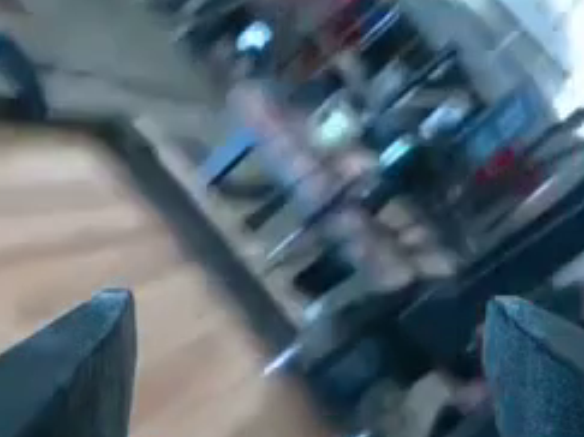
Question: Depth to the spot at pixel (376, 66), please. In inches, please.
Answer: The spot at pixel (376, 66) sits 156.4 inches from the camera.

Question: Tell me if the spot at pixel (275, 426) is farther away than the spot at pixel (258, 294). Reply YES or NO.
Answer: NO

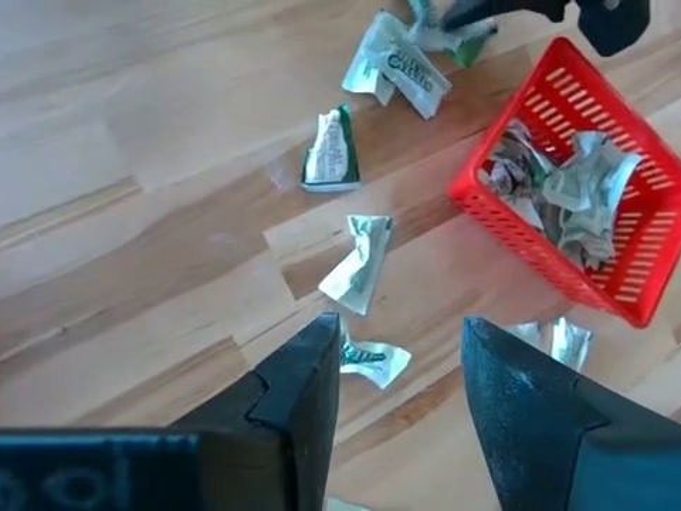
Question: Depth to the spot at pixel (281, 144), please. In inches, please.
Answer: The spot at pixel (281, 144) sits 10.6 inches from the camera.

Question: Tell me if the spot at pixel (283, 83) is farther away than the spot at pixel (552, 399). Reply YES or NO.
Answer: YES

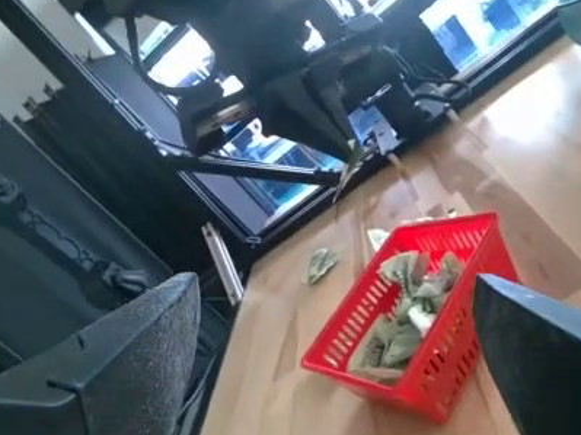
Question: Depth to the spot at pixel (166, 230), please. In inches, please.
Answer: The spot at pixel (166, 230) sits 100.2 inches from the camera.

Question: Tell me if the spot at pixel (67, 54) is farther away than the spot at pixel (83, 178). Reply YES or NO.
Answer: NO

